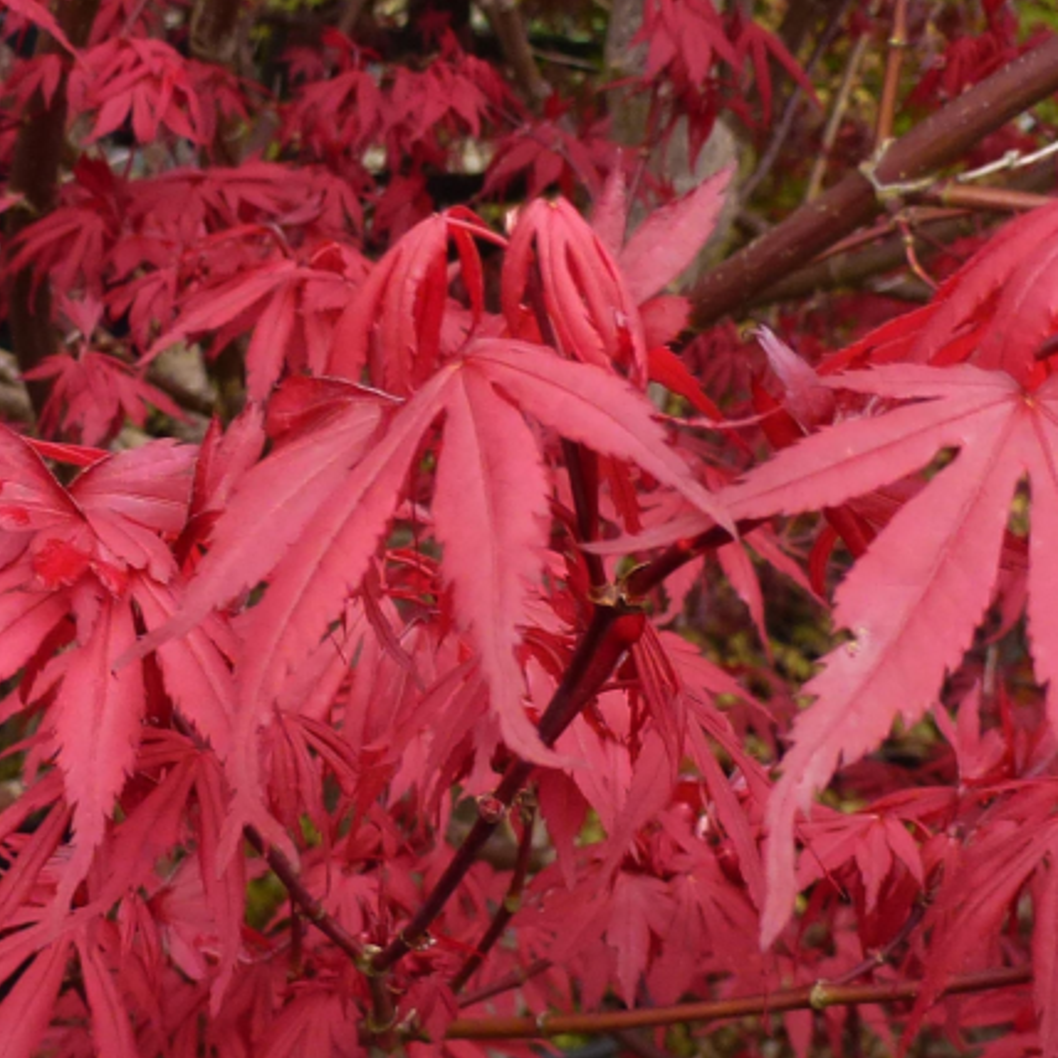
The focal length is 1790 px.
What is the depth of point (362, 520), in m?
0.244
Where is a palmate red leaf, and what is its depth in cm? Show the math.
Pixel: (470, 517)
Edges: (149, 641), (619, 379)
Apparent size = √((619 − 149)² + (641 − 379)²) = 538 px
True size ≈ 7.3 cm
Distance from the camera = focal length × true size / apparent size = 1790 × 7.3 / 538 = 24.3 cm
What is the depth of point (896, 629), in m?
0.236
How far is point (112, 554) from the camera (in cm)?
28.6
